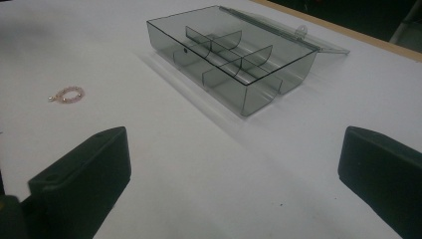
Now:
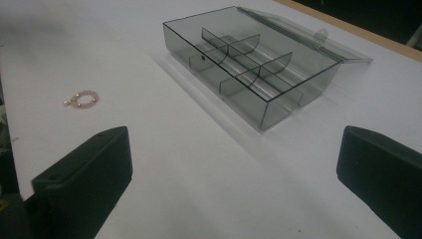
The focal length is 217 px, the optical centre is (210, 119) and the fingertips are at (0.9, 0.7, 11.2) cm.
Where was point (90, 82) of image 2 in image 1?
[76, 79]
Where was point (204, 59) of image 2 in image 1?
[186, 51]
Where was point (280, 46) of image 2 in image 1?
[261, 42]
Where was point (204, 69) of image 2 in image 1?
[189, 64]
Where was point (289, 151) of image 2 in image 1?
[271, 135]
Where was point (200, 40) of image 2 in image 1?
[185, 38]
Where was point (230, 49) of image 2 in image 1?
[213, 44]
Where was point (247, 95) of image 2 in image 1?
[230, 84]
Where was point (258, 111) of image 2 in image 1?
[239, 97]
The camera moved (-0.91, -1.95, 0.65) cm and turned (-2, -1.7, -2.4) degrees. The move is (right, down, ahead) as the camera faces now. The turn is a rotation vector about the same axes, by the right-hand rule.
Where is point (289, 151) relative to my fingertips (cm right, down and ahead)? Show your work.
Match in image 1: (271, 135)
Lens distortion: small
Without the rotation = (271, 135) rotated by (2, 1.7, 2.4) degrees = (277, 130)
Disparity in y = 130 - 151 = -21 px
Pixels from centre = 130 - 119 = 11 px
Depth = (focal length * move down - pixels from centre * move ahead) / disparity = (217 * (-1.95) - 11 * 0.65) / (-21) = (-423.15 - 7.15) / (-21) = -430.3 / (-21) = 20.5 cm
Right of the camera = (x - centre x) * depth / focal length = (289 - 210) * 20.5 / 217 = 7.5 cm
Down from the camera = (y - centre y) * depth / focal length = (151 - 119) * 20.5 / 217 = 3.0 cm
Offset = (right, down, depth) - fingertips = (7.5, 3.0, 20.5) - (0.9, 0.7, 11.2) = (6.6, 2.3, 9.3) cm
Is that point where the fingertips would close? no
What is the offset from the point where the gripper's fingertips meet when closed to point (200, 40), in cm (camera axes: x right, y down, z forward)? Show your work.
Match in image 1: (185, 38)
Lens distortion: small
Without the rotation = (185, 38) rotated by (2, 1.7, 2.4) degrees = (195, 29)
Disparity in y = 29 - 40 = -11 px
Pixels from centre = 29 - 119 = -90 px
Depth = (focal length * move down - pixels from centre * move ahead) / disparity = (217 * (-1.95) - (-90) * 0.65) / (-11) = (-423.15 - (-58.5)) / (-11) = -364.65 / (-11) = 33.1 cm
Right of the camera = (x - centre x) * depth / focal length = (200 - 210) * 33.1 / 217 = -1.5 cm
Down from the camera = (y - centre y) * depth / focal length = (40 - 119) * 33.1 / 217 = -12.1 cm
Offset = (right, down, depth) - fingertips = (-1.5, -12.1, 33.1) - (0.9, 0.7, 11.2) = (-2.4, -12.8, 21.9) cm
Is that point where the fingertips would close? no
